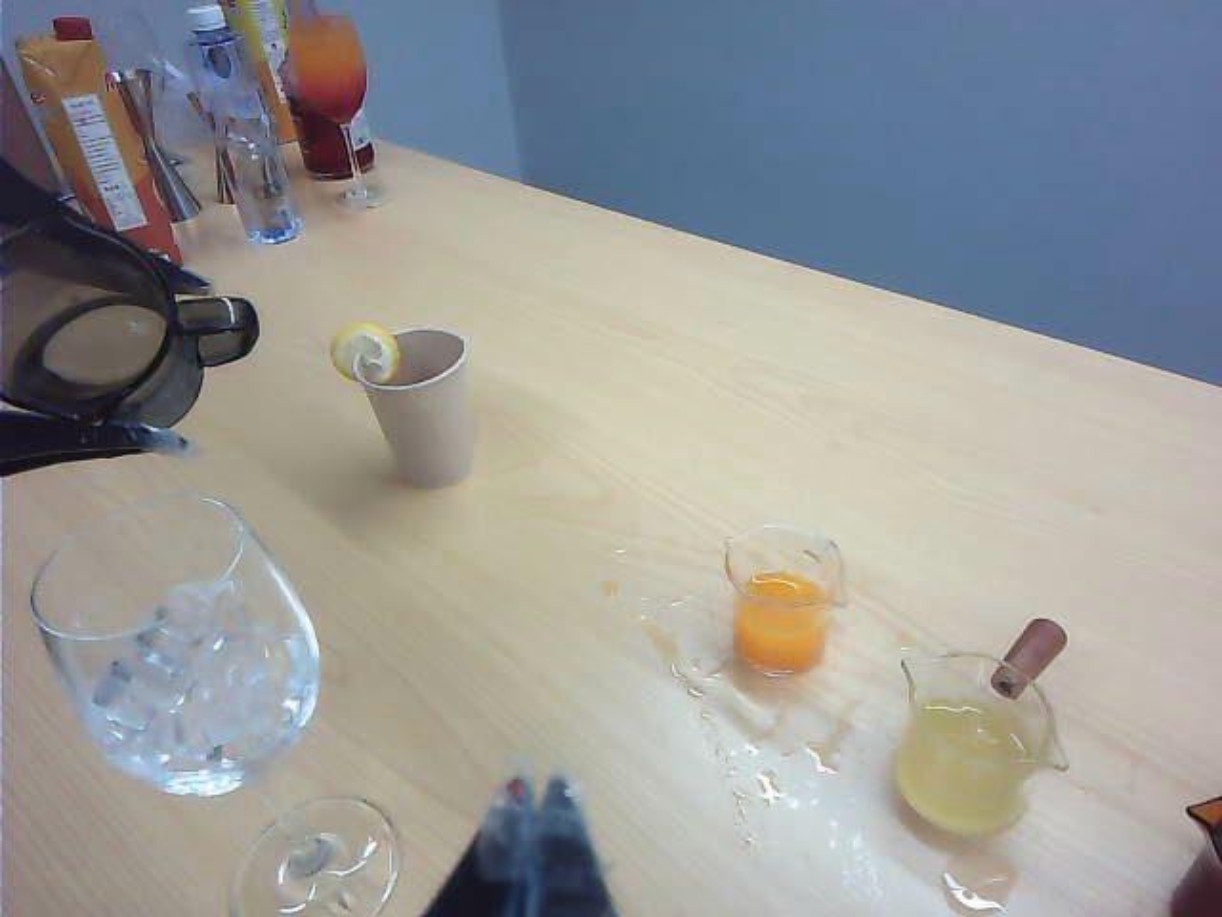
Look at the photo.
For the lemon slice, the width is 4 cm.
